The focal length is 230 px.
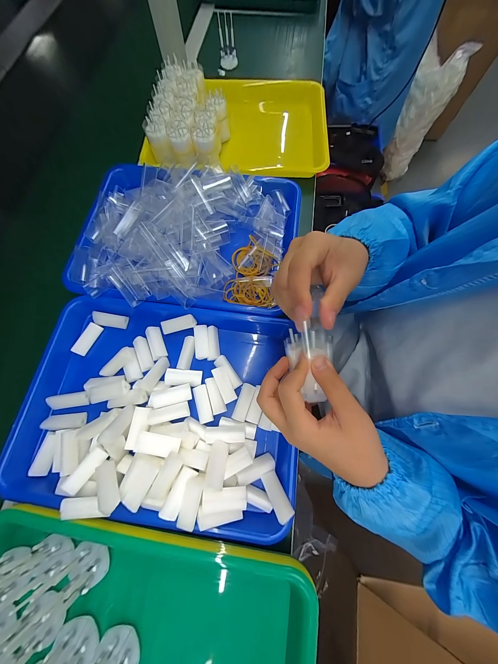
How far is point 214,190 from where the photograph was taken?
351 mm

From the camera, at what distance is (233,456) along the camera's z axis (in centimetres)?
26.1

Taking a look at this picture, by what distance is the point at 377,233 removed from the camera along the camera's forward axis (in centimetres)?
24.3

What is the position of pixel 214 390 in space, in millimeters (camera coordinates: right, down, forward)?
(-44, 75, 295)

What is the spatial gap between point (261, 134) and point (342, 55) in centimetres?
62.8

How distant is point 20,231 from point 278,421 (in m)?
1.622

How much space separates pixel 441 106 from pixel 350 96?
45.4 centimetres

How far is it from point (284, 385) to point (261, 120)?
2.034 feet

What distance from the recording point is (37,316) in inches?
54.62

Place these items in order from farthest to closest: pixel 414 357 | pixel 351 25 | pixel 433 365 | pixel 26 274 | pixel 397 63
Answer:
1. pixel 26 274
2. pixel 397 63
3. pixel 351 25
4. pixel 414 357
5. pixel 433 365

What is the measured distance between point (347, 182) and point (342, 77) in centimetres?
42.0

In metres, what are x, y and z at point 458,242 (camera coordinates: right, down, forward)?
(0.207, -0.088, 0.230)

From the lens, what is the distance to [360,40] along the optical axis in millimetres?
777

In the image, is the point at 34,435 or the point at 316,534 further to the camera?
the point at 316,534

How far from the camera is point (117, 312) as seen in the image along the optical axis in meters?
0.335

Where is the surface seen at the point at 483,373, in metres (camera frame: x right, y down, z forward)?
(0.195, 0.035, 0.194)

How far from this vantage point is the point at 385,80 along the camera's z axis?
87.2 centimetres

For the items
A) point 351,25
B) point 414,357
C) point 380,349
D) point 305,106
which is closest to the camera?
point 414,357

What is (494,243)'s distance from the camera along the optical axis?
0.186 meters

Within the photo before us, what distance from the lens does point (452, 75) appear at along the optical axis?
92.9 cm

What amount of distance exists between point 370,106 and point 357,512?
1371 millimetres

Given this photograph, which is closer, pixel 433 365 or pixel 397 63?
pixel 433 365
